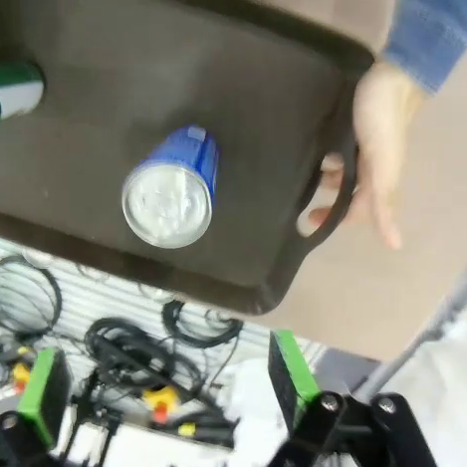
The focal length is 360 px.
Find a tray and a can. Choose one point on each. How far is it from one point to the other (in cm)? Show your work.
Tray: pixel (138, 70), depth ≈ 28.6 cm
Can: pixel (169, 189), depth ≈ 19.9 cm
Offset across the image ≈ 12.8 cm
Depth offset = 28.6 - 19.9 = 8.7 cm
Distance = √(offset across the image² + depth offset²) = √(12.8² + 8.7²) = 15.5 cm
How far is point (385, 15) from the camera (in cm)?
36.3
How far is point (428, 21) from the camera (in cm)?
16.9
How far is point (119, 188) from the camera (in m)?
0.343
